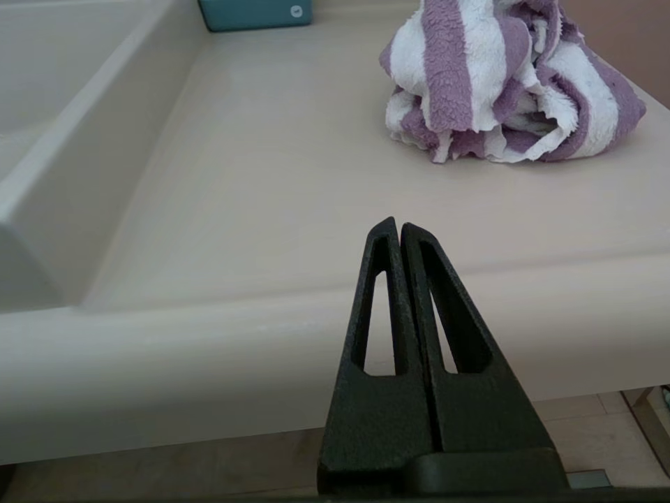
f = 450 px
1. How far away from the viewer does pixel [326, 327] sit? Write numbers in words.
Nineteen centimetres.
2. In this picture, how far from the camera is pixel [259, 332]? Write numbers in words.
Nineteen centimetres.
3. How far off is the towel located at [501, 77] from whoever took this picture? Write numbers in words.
Twenty-three centimetres.
